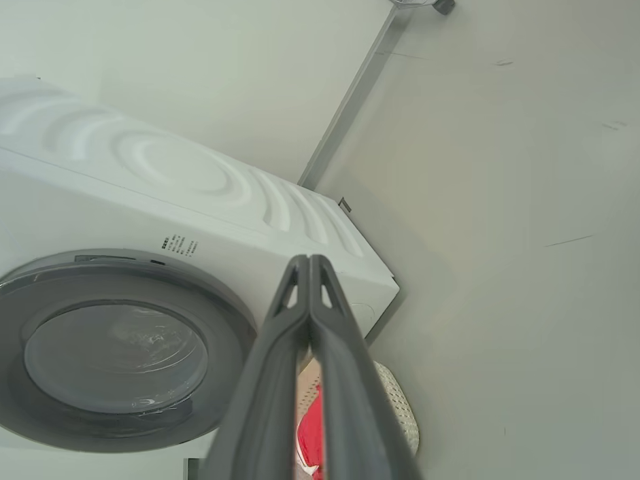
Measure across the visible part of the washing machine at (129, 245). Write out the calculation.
Real span ~ 69.4 cm
Edge pixels: (119, 451), (136, 120)
Span in the image = sqrt((136 - 119)**2 + (451 - 120)**2) = 331 px
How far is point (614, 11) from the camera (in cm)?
47.8
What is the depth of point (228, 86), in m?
0.95
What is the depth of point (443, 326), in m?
0.58
